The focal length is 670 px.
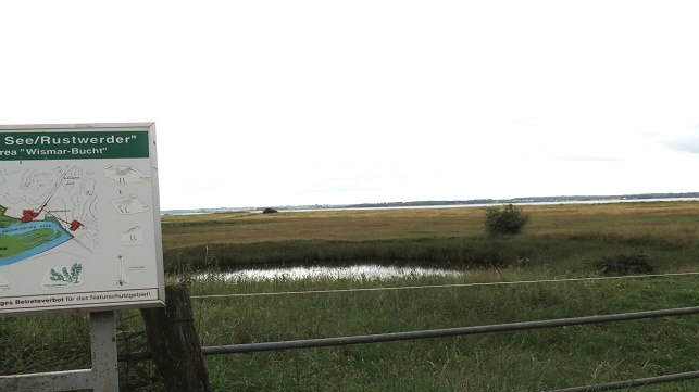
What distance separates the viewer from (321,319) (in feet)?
34.6

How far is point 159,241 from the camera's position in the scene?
3.75 m

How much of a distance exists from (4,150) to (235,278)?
1488cm

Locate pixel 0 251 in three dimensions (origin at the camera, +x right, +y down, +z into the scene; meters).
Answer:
(-1.91, 0.30, 3.55)

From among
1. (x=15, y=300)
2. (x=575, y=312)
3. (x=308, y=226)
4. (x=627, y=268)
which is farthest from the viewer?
(x=308, y=226)

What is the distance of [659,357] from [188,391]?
8.02m

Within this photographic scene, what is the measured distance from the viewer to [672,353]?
10176mm

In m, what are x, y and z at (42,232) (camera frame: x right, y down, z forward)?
(-1.71, 0.21, 3.64)

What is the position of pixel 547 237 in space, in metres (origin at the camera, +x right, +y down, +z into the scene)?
(12.00, 2.50, 41.78)

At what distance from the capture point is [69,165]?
12.2 feet

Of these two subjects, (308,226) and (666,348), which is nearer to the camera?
(666,348)

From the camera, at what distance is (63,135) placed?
373 cm

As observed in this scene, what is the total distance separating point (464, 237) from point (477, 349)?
35.8 metres

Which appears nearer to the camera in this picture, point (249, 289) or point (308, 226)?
point (249, 289)

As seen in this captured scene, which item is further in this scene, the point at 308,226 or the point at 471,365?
the point at 308,226

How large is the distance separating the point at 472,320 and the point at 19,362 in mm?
7807

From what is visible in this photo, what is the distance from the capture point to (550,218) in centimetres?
6687

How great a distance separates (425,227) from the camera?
59.5 meters

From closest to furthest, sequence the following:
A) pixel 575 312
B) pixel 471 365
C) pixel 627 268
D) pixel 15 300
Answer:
1. pixel 15 300
2. pixel 471 365
3. pixel 575 312
4. pixel 627 268

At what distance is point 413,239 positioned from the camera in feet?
150

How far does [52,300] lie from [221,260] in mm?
33903

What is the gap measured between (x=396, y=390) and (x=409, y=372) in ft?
3.78

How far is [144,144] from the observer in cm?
385
